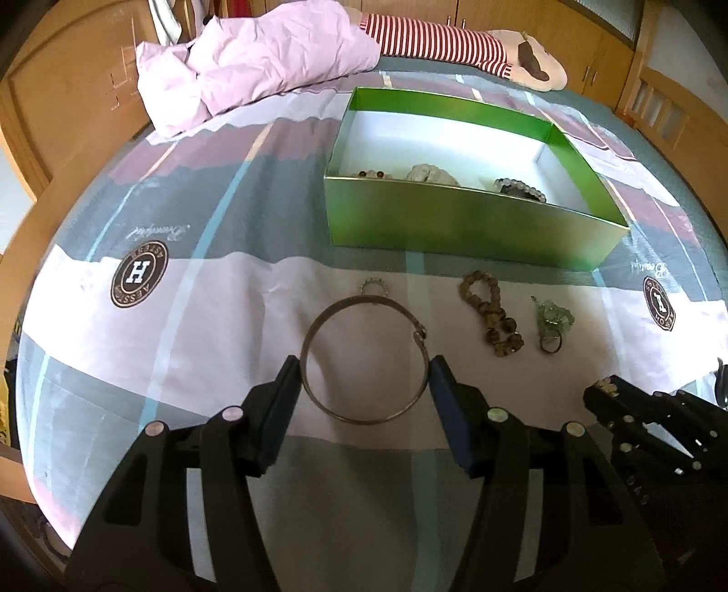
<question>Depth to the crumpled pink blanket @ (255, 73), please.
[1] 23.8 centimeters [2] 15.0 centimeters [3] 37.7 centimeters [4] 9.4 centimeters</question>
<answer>3</answer>
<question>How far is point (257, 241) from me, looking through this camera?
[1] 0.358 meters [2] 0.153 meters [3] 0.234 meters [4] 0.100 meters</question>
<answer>3</answer>
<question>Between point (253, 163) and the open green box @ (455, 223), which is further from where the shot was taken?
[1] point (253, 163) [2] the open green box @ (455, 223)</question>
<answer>1</answer>
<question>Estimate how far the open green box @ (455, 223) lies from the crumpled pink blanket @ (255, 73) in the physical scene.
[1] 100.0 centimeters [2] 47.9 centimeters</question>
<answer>2</answer>
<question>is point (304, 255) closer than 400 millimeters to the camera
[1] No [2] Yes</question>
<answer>2</answer>
